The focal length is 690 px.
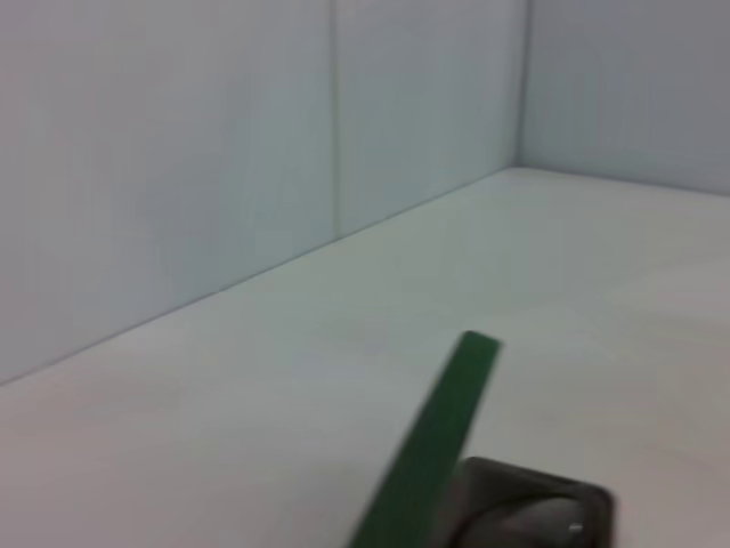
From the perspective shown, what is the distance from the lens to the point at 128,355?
42.0 centimetres

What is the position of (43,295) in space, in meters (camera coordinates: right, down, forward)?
(-0.174, 0.010, 0.390)

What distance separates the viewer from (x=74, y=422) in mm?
357

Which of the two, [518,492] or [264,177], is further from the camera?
[264,177]

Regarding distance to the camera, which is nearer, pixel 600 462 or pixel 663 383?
pixel 600 462

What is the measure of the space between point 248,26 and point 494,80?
39.8cm

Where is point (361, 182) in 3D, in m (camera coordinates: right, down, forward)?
(0.003, -0.084, 0.615)

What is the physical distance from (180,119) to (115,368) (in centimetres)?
15.7

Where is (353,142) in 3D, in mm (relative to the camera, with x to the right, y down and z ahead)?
(-3, -115, 590)

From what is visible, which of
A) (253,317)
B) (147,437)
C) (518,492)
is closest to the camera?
(518,492)

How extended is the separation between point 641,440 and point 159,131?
320 mm

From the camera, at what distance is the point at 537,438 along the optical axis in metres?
0.35

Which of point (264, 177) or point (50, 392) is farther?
point (264, 177)

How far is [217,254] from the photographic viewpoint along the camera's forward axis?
1.610ft

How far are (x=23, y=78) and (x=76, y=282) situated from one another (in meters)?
0.12

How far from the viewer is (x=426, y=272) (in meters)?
0.55

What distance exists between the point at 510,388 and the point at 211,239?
0.743 ft

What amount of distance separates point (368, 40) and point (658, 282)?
0.30 m

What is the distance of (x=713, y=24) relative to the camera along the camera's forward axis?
73.1cm

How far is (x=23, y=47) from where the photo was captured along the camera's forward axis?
0.34 meters

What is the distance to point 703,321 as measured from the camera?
0.47 meters

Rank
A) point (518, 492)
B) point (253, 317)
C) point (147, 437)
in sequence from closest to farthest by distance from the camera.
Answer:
point (518, 492) < point (147, 437) < point (253, 317)

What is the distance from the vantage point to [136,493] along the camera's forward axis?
0.31m
